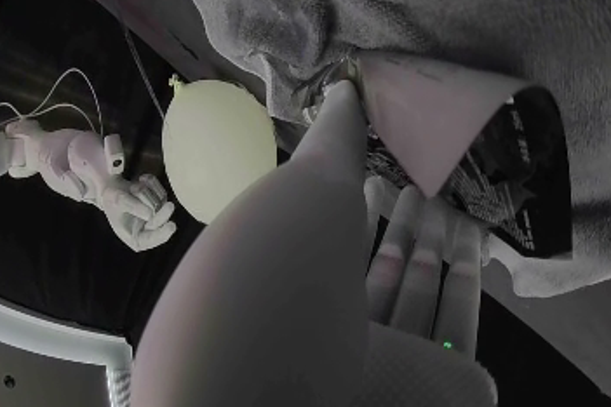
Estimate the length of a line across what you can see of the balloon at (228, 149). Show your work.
True size ≈ 14.4 cm
Edge pixels: (163, 156), (276, 144)
Size in the image = √((276 − 163)² + (156 − 144)²) = 114 px
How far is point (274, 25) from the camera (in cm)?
11.0
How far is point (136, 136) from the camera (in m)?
1.032
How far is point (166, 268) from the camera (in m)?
1.318
